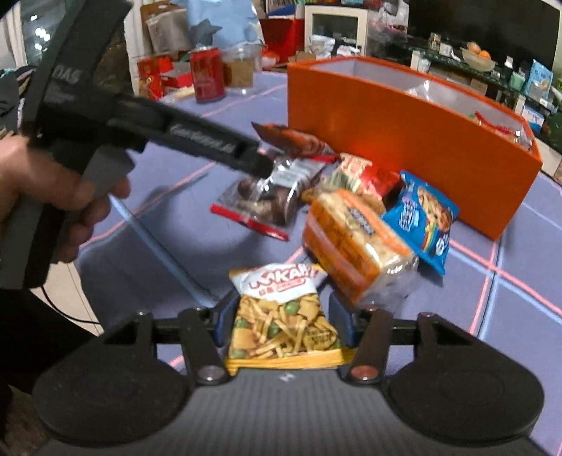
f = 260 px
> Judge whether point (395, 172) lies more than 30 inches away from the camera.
no
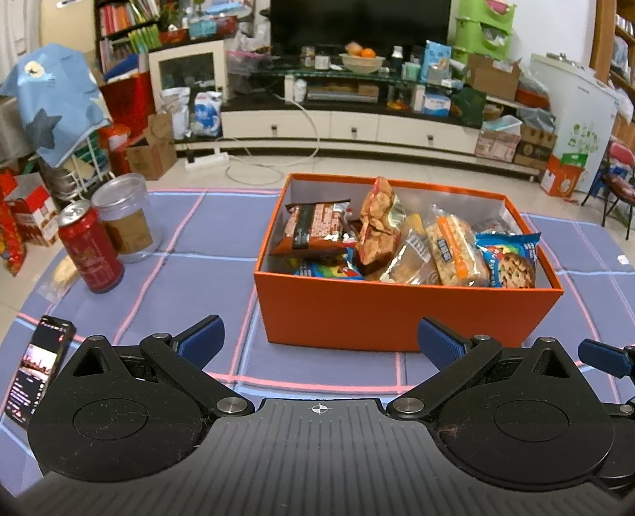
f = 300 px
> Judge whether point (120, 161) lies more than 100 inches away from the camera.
no
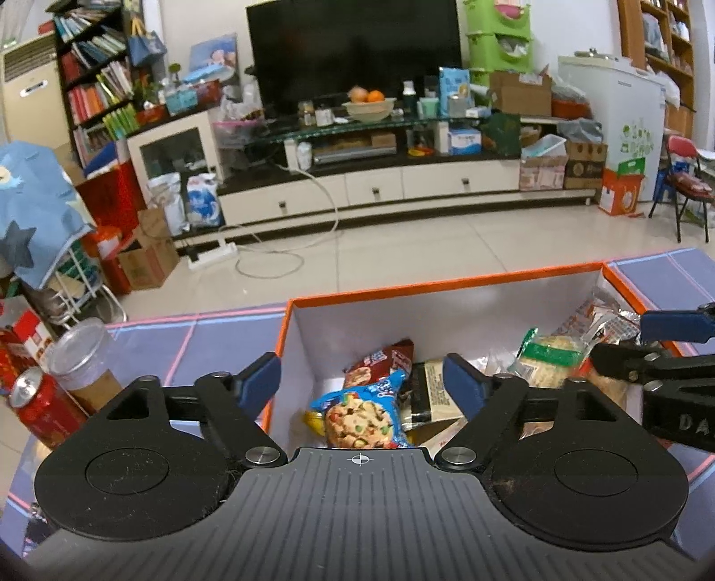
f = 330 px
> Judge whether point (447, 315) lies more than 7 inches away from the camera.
yes
